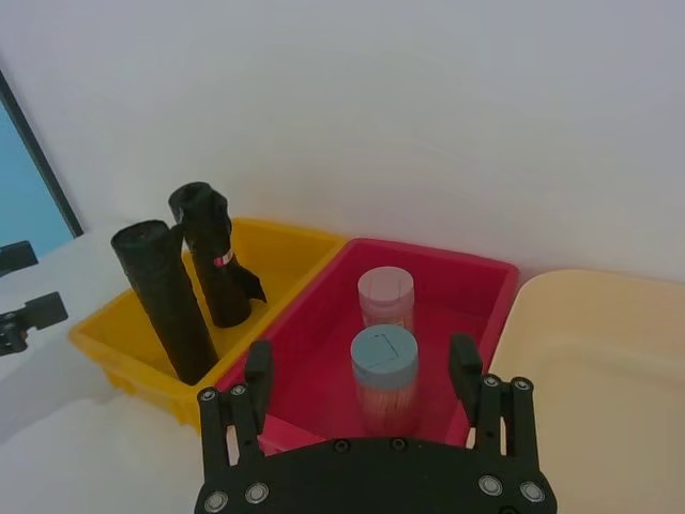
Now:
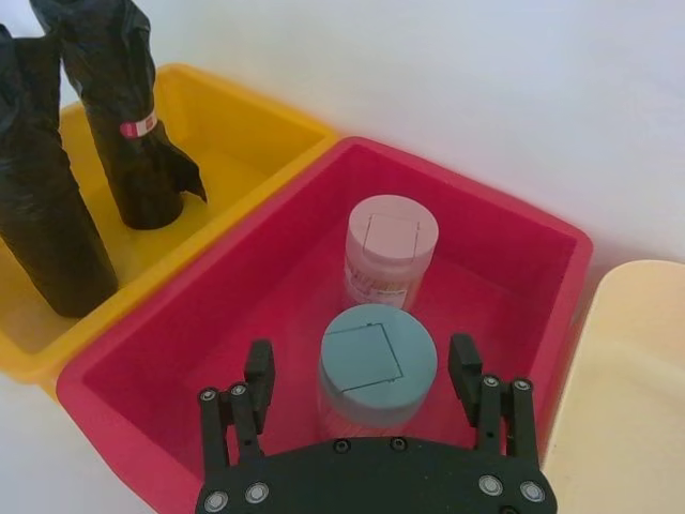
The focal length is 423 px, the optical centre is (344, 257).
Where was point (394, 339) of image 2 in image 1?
[391, 340]
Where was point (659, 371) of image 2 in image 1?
[597, 348]
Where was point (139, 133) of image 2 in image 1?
[224, 262]
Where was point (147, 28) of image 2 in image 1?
[226, 203]
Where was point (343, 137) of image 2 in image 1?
[348, 240]
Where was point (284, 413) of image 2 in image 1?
[341, 418]
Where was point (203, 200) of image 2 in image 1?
[264, 302]
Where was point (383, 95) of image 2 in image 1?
[368, 209]
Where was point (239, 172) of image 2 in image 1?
[284, 279]
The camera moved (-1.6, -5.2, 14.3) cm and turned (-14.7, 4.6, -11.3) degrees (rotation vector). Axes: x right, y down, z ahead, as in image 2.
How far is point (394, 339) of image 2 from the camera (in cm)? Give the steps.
In image 1: (391, 340)
Lens distortion: small
With the camera's turn undone = (391, 340) rotated by (14.7, -4.6, 11.3) degrees = (350, 235)
Parallax in y = 235 − 339 = -104 px
Pixels from centre = 235 − 257 = -22 px
Depth = (focal length × move down − pixels from centre × move ahead) / parallax = (423 × (-5.2) − (-22) × 14.3) / (-104) = (-2199.6 − (-314.6)) / (-104) = -1885 / (-104) = 18.1 cm
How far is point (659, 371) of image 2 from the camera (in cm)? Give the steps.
In image 1: (597, 348)
Lens distortion: small
With the camera's turn undone = (597, 348) rotated by (14.7, -4.6, 11.3) degrees = (535, 278)
Parallax in x = 535 − 659 = -124 px
Pixels from centre = 535 − 344 = 191 px
Depth = (focal length × move right − pixels from centre × move ahead) / parallax = (423 × (-1.6) − 191 × 14.3) / (-124) = (-676.8 − 2731.3) / (-124) = -3408.1 / (-124) = 27.5 cm
